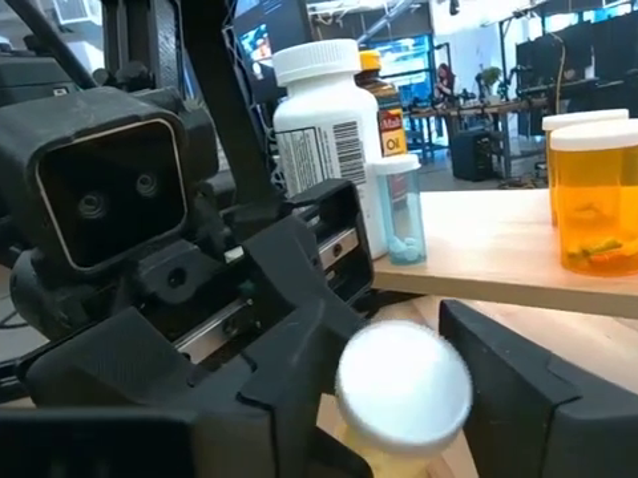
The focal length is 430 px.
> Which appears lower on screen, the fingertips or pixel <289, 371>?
pixel <289, 371>
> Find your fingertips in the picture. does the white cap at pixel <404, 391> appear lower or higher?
lower
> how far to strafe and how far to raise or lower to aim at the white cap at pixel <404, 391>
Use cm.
right 0.1; down 0.2
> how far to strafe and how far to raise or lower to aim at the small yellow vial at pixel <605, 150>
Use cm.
right 9.9; up 2.7
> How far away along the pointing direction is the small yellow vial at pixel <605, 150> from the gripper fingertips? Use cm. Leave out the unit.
8.8
